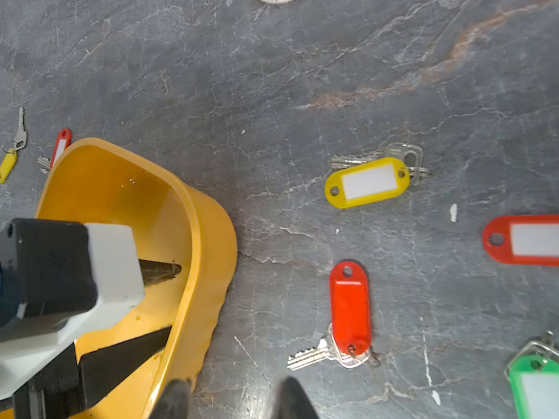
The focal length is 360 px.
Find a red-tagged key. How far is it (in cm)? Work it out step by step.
Position in the image: (350, 282)
Edge pixels: (331, 309), (369, 307)
Size in pixels = sqrt((369 - 331)^2 + (309 - 307)^2) = 38 px
Physical size ≈ 2.1 cm
Distance from the camera = focal length * physical size / size in pixels = 360 * 2.1 / 38 = 19.9 cm
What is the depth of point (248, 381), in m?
0.239
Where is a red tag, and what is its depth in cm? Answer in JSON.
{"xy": [526, 240], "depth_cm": 17.1}
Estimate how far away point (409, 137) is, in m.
0.207
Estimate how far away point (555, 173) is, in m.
0.171
